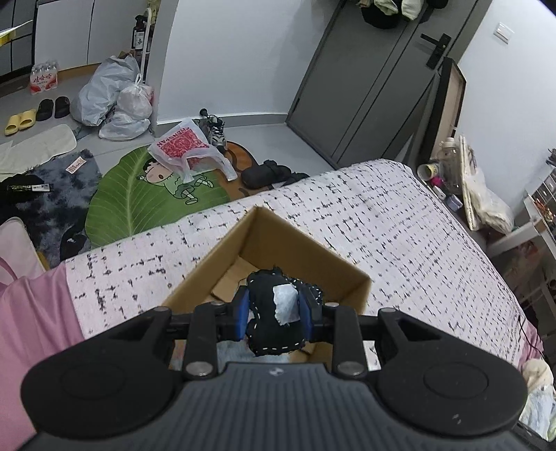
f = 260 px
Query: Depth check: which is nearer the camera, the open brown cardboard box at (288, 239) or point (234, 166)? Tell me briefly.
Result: Pretty sure it's the open brown cardboard box at (288, 239).
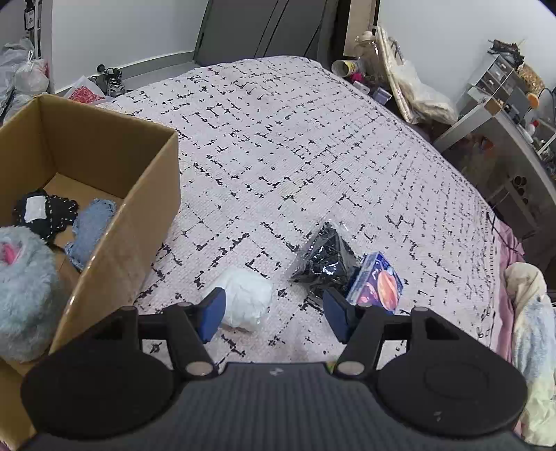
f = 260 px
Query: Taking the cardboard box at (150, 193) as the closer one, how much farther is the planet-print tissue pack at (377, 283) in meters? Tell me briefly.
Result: My estimate is 0.068 metres.
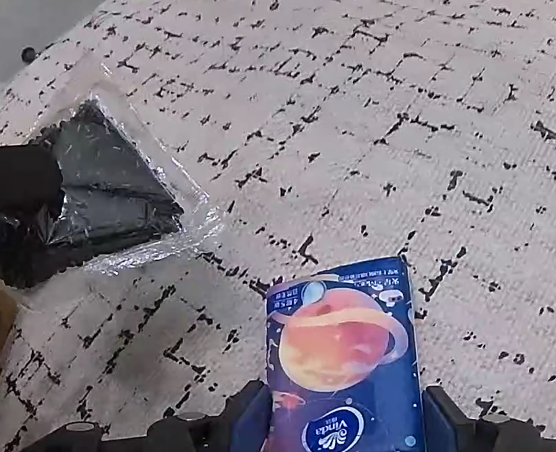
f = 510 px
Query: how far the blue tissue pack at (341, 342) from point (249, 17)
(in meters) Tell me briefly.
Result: Roughly 0.261 metres.
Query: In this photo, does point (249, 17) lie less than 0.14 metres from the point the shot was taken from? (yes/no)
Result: no
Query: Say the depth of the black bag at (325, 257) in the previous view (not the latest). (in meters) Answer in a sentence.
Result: The camera is 0.211 metres from the black bag at (325, 257) in the previous view (not the latest).
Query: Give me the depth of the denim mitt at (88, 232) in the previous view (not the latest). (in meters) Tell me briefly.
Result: Maybe 0.152 metres.
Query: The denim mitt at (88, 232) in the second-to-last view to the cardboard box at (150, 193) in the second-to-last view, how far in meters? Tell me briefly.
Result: Roughly 0.073 metres.
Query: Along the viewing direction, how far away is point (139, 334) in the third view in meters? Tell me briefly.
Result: About 0.209 metres.
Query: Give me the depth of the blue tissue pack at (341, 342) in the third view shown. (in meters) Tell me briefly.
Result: Around 0.139 metres.
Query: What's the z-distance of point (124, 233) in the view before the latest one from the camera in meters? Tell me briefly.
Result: It's 0.111 metres away.
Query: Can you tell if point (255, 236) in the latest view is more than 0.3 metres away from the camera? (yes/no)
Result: no
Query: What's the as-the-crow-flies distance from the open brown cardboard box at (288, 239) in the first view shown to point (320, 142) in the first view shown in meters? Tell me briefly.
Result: Straight line: 1.386 metres.
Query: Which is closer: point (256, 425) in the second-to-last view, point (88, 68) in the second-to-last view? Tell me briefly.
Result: The closer one is point (256, 425) in the second-to-last view.
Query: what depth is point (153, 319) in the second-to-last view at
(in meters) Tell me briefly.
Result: 0.085 metres from the camera.
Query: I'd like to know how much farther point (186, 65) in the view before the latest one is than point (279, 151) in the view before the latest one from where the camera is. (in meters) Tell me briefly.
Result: It's 0.953 metres deeper.
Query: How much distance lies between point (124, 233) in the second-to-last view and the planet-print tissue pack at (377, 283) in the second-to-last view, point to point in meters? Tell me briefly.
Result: Straight line: 0.185 metres.
